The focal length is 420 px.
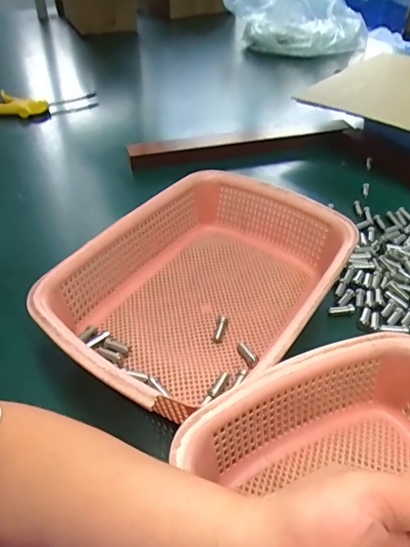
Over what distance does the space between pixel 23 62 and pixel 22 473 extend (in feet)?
2.693

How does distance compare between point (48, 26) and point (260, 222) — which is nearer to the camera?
point (260, 222)

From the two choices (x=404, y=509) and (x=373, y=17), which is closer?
(x=404, y=509)

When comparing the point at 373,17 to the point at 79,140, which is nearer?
the point at 79,140

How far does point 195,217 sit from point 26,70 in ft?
1.979

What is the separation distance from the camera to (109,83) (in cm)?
96.0

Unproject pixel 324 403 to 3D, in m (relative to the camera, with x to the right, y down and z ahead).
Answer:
(0.095, 0.103, 0.333)

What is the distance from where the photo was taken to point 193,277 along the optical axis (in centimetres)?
47.2

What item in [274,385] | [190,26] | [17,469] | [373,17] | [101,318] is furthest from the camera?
[373,17]

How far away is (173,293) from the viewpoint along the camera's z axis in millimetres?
450

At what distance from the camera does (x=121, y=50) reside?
3.076 feet

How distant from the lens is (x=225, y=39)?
108.1 cm

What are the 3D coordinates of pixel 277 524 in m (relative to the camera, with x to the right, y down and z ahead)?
(0.031, 0.106, 0.177)

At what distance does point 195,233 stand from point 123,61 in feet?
2.140

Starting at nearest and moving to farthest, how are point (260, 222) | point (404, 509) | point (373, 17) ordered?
point (404, 509) < point (260, 222) < point (373, 17)

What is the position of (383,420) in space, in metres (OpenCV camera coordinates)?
(0.145, 0.120, 0.342)

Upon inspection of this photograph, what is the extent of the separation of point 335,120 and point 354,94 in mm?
49

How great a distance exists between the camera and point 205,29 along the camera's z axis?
1031mm

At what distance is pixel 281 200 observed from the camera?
470mm

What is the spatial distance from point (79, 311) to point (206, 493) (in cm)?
25.9

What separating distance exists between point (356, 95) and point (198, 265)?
41.8 cm

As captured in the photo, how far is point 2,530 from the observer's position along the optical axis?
238 millimetres

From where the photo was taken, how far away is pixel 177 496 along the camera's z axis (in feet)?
0.679
